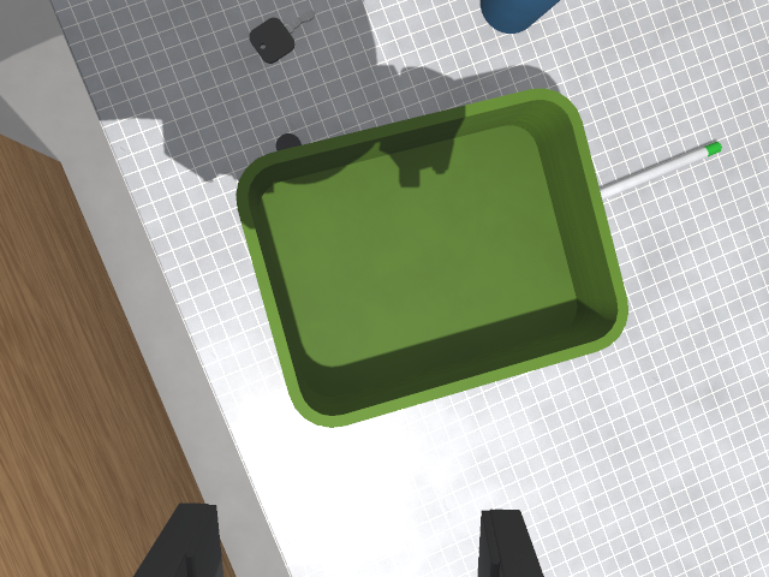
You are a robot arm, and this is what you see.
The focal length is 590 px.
How far up or down in the gripper frame must the TCP shift to be aligned with the key? Give it in centimeters. Format: JSON Positive means down. Answer: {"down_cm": -14.9}
Report the distance the coin lies ahead of the fingertips along the gripper's heading. Give it in centimeters. Format: JSON Answer: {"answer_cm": 32.3}
Shift needed to aim at the coin, excluding any forward motion? Give it in centimeters. Format: JSON Positive means right and down. Answer: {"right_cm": -7.2, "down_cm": -7.7}
Give the along-axis distance from the fingertip plane to the key. Give it in centimeters. Format: JSON Answer: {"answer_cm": 34.3}
